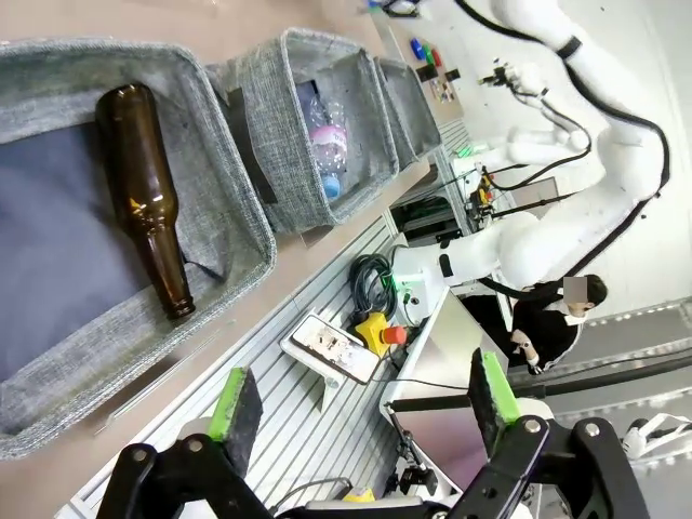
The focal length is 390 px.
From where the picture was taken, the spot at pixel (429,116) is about 0.92 m away.
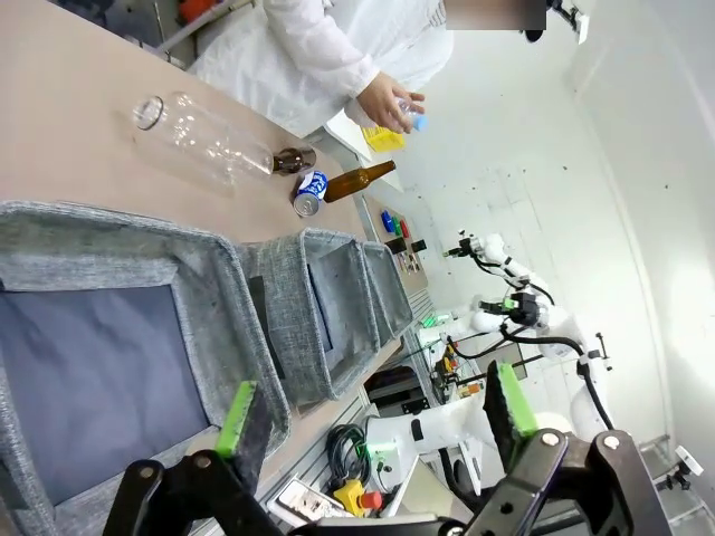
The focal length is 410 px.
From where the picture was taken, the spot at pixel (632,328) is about 3.02 m away.
